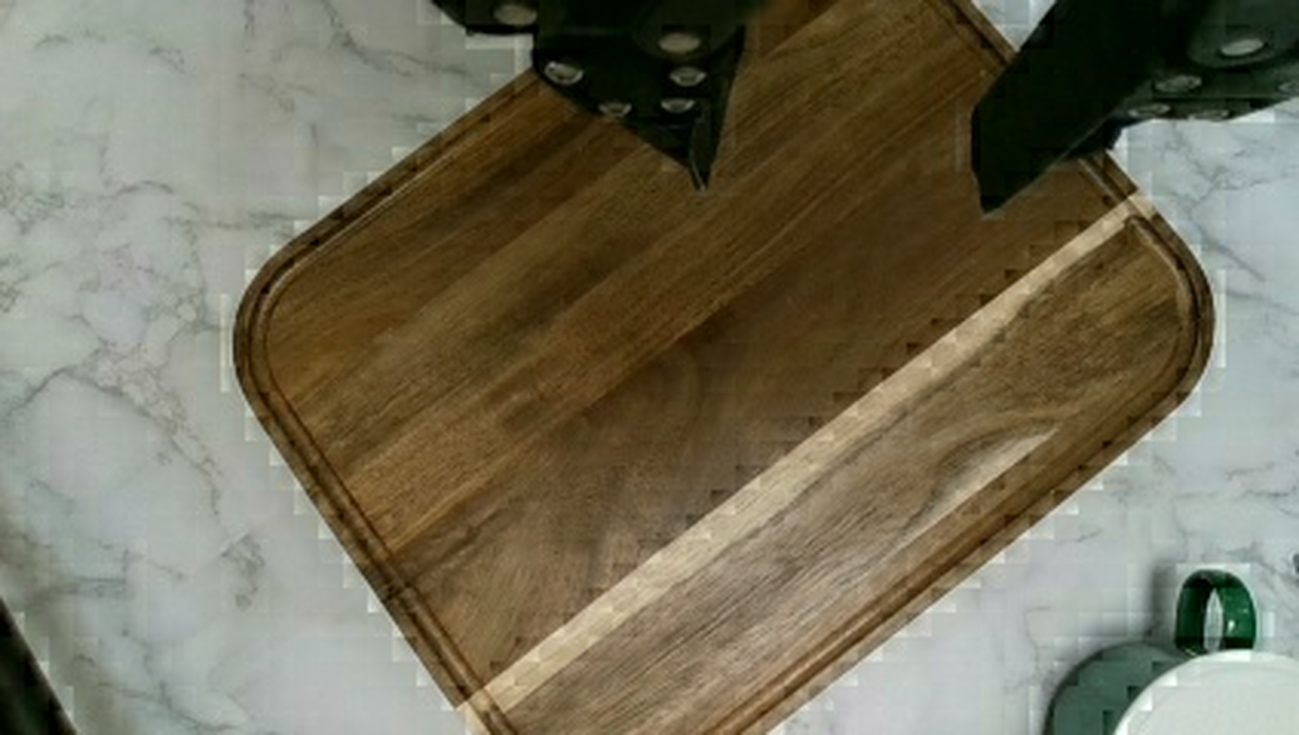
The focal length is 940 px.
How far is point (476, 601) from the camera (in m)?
0.427
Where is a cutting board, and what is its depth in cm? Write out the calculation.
Location: (675, 421)
Edges: (525, 78), (918, 610)
Size in the image = sqrt((918 - 525)^2 + (610 - 78)^2) = 661 px
Actual size: about 31.7 cm
Distance = focal length * actual size / size in the image = 940 * 31.7 / 661 = 45.1 cm
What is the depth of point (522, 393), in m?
0.443
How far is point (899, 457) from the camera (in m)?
0.434
